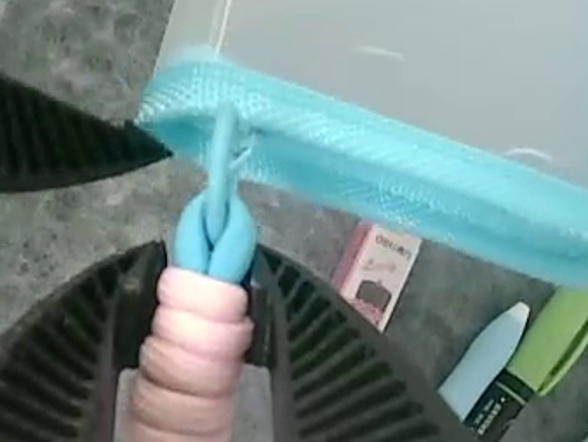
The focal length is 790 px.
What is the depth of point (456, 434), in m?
0.088
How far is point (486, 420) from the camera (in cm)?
23.4
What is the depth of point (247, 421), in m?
0.232
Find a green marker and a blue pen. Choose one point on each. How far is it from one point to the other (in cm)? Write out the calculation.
Green marker: at (559, 334), depth ~ 23.8 cm
Blue pen: at (493, 347), depth ~ 23.6 cm
Difference across the image ~ 2.1 cm
Depth difference = 23.8 - 23.6 = 0.2 cm
Distance = sqrt(difference across the image**2 + depth difference**2) = sqrt(2.1**2 + 0.2**2) = 2.1 cm
